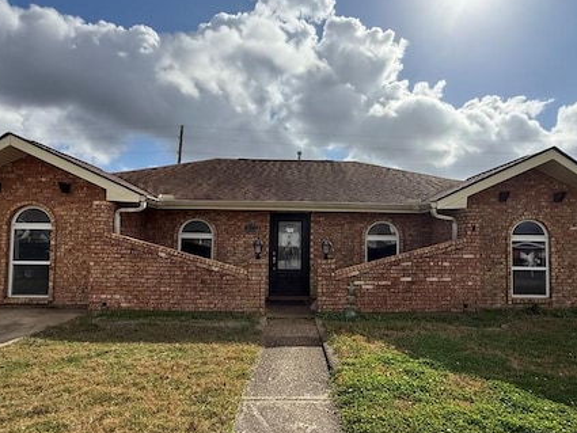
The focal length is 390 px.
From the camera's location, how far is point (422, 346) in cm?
581

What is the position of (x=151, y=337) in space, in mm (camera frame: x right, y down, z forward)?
(-2270, 2023, 6483)

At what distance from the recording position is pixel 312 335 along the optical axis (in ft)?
22.2

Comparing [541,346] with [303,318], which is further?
[303,318]

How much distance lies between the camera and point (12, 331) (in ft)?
23.2

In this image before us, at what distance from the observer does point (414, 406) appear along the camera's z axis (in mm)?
3722

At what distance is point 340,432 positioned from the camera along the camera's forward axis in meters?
3.38

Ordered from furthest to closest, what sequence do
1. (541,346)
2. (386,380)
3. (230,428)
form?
1. (541,346)
2. (386,380)
3. (230,428)

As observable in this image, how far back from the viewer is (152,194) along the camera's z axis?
10.5 metres

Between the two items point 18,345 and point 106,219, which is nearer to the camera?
point 18,345

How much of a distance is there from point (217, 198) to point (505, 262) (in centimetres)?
754

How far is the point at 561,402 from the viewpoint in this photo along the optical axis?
3.88 meters

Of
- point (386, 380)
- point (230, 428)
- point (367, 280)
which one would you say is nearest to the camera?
point (230, 428)

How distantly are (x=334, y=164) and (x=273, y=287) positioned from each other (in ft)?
18.3

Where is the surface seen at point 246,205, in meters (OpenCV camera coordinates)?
(-1.10, -0.27, 10.36)

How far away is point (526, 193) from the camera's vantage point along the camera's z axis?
9.44m

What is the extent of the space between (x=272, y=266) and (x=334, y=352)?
213 inches

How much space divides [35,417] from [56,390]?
0.66m

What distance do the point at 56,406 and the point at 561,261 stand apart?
1058 centimetres

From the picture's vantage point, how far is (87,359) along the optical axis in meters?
5.36

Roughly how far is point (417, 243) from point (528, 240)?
8.90ft

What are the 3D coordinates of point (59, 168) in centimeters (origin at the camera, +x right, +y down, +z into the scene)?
(-538, -110, 944)

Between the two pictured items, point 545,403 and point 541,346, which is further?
point 541,346
